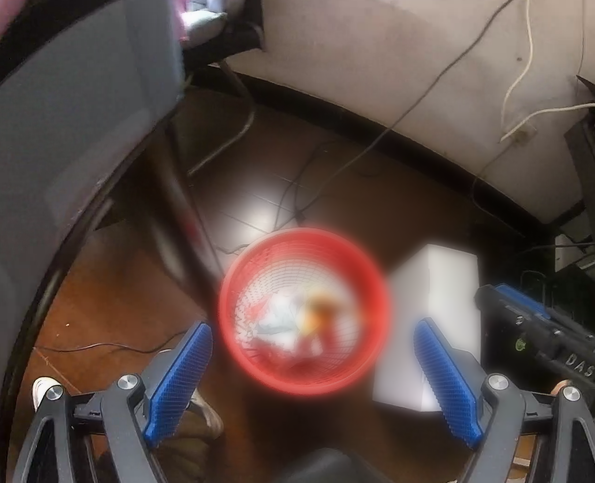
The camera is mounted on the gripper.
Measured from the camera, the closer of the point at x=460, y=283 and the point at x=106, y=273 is the point at x=460, y=283.
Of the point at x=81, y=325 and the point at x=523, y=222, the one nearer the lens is the point at x=81, y=325.
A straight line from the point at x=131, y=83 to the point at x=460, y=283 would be 0.60m long.
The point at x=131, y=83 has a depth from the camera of 0.10m.
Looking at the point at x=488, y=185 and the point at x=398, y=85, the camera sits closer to the point at x=398, y=85.
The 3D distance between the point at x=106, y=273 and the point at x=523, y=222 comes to 1.52m.
